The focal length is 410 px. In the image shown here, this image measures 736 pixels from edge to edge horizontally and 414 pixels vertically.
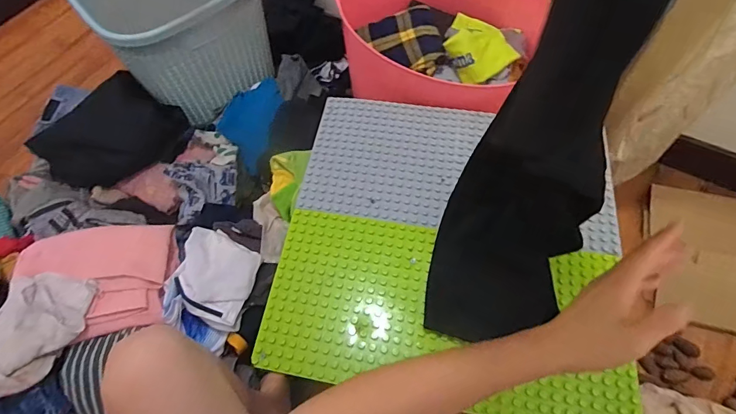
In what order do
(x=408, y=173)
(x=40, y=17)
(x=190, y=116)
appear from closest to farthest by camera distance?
(x=408, y=173), (x=190, y=116), (x=40, y=17)

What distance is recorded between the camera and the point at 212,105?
107.0 cm

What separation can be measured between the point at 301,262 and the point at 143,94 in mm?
684

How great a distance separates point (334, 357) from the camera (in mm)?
576

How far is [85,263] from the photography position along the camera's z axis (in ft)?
2.546

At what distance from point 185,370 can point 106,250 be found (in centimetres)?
46.5

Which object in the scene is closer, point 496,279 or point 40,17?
point 496,279

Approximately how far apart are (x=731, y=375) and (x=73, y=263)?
130.4 centimetres

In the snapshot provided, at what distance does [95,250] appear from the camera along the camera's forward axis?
2.617ft

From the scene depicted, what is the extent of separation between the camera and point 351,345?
583mm

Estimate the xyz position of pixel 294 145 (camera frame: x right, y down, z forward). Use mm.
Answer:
(-190, -158, 1040)

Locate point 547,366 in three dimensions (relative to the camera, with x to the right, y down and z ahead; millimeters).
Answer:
(157, 140, 374)

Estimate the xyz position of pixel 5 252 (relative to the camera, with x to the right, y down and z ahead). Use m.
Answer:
(-0.775, 0.097, 0.834)

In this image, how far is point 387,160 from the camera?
73.8 cm

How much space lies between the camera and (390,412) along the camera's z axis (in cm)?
38.3

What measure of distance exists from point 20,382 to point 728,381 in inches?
51.05

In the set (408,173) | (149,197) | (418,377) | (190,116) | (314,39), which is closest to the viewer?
(418,377)

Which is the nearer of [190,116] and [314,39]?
[190,116]

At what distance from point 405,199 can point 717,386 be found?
2.411 feet

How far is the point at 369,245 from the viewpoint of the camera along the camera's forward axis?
2.157 feet

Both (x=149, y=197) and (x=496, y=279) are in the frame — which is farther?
(x=149, y=197)

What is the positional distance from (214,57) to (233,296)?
1.912 ft

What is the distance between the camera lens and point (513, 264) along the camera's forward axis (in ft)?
2.024
